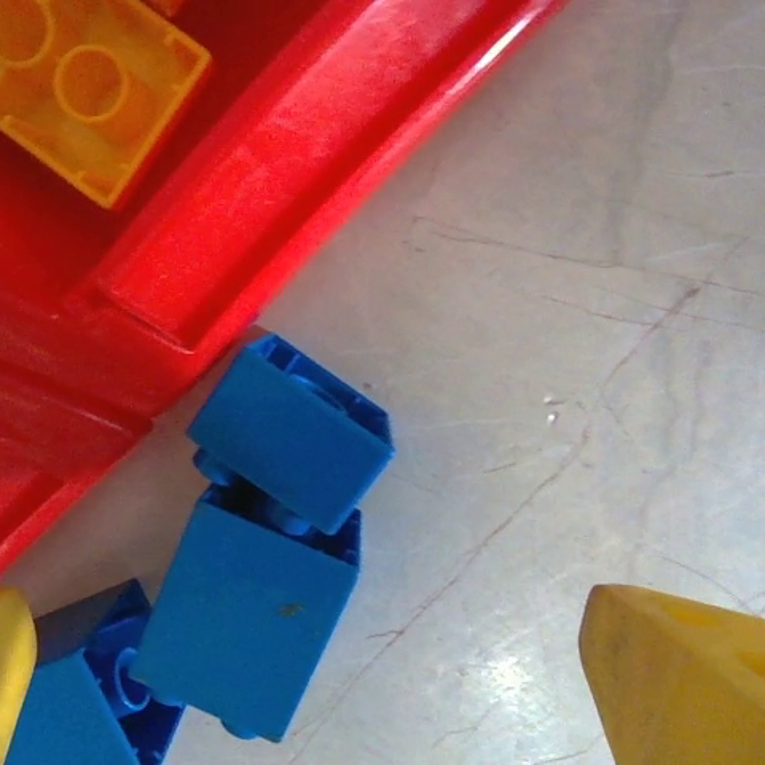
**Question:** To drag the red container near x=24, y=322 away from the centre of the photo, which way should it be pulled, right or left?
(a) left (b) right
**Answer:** (a)

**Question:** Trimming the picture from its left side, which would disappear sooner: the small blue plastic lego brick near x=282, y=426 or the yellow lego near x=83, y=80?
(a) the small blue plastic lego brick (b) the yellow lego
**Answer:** (b)

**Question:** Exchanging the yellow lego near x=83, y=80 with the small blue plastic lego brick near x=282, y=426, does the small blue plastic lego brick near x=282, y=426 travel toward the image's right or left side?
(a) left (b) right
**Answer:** (a)

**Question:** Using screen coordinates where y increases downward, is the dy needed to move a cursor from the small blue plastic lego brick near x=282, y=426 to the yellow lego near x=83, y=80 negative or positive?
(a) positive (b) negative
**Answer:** (b)

